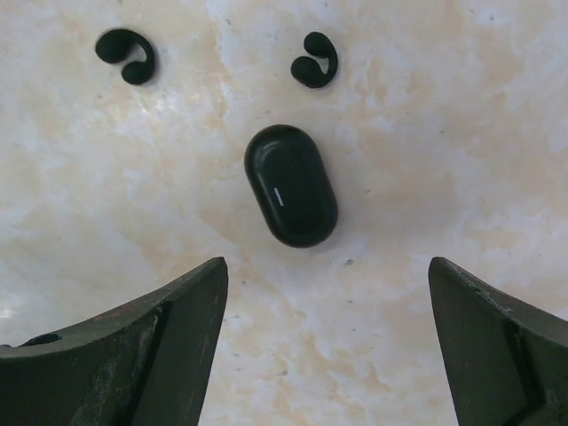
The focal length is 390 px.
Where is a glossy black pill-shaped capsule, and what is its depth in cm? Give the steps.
Pixel: (284, 168)
Edge pixels: (268, 127), (315, 244)
Size in the image = √((315 - 268)² + (244 - 127)²) = 126 px
Physical size ≈ 6.6 cm
Depth = focal length · physical size / size in the image = 390 · 6.6 / 126 = 20.4 cm
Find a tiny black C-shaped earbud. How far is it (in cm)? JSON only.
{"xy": [114, 44], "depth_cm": 18.3}
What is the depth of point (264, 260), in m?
0.226
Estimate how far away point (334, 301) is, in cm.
23.7
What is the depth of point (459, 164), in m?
0.226
